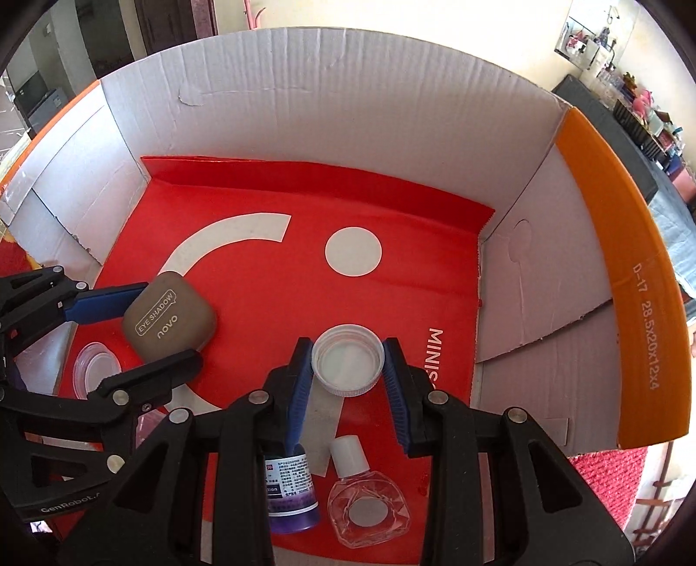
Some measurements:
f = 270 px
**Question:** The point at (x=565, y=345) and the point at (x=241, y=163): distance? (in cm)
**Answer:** 19.8

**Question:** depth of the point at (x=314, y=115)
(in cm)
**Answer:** 11.9

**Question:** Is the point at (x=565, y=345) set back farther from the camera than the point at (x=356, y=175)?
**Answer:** No

